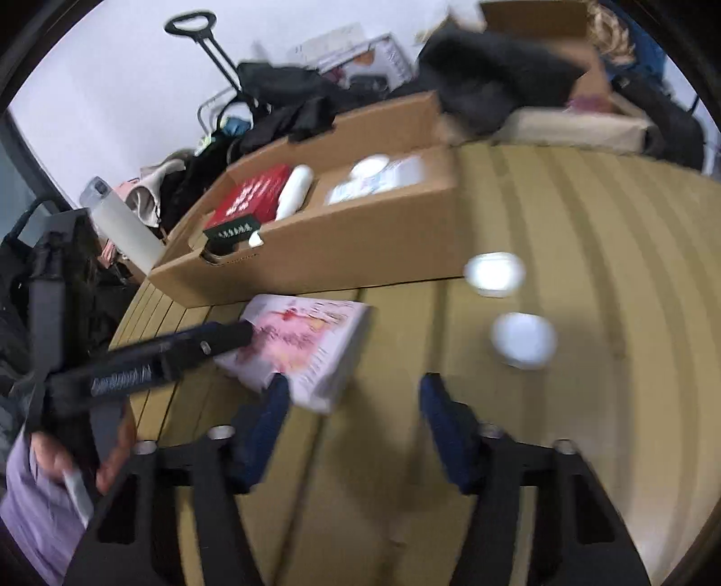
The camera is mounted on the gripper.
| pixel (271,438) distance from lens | 83 mm |
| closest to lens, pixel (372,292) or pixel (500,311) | pixel (500,311) |
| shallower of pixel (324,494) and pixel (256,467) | pixel (256,467) |
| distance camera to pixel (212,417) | 188 mm |
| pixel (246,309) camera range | 214 mm |
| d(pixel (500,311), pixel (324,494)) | 146 mm |
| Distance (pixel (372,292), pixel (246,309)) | 103 mm |
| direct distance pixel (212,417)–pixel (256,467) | 152 mm |
